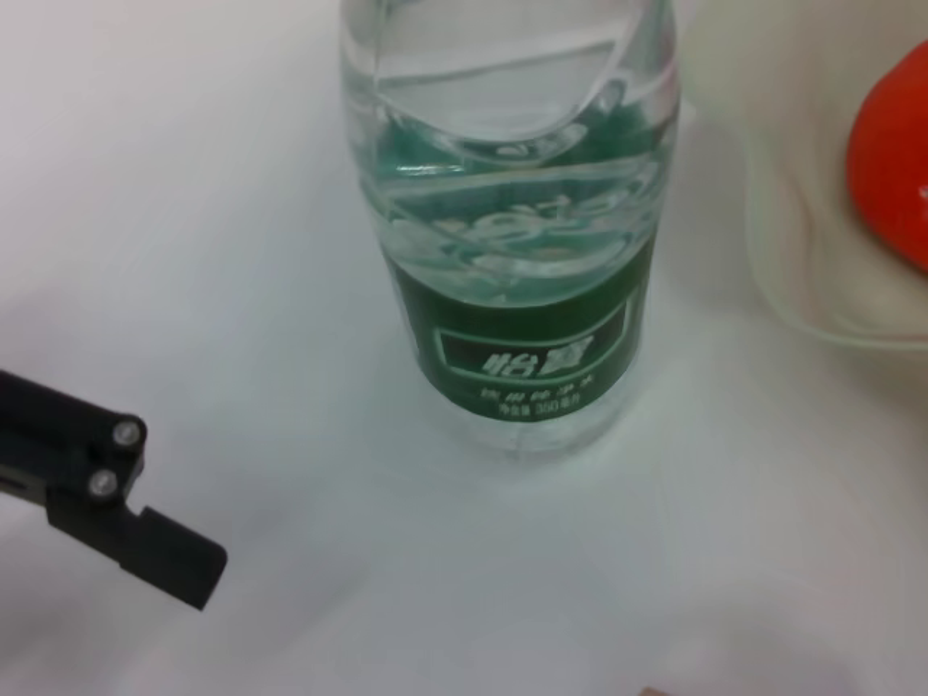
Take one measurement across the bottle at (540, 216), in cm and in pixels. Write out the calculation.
True span ≈ 5.5 cm
Edges: (370, 216), (660, 216)
Span in pixels = 660 - 370 = 290 px
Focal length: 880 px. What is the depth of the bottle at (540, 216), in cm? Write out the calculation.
Depth = focal length × true span / span in pixels = 880 × 5.5 / 290 = 16.7 cm
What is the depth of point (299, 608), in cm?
22.3
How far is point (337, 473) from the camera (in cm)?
24.0
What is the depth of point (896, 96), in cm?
23.4
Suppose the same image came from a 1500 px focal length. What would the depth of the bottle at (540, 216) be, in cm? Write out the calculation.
Depth = focal length × true span / span in pixels = 1500 × 5.5 / 290 = 28.4 cm
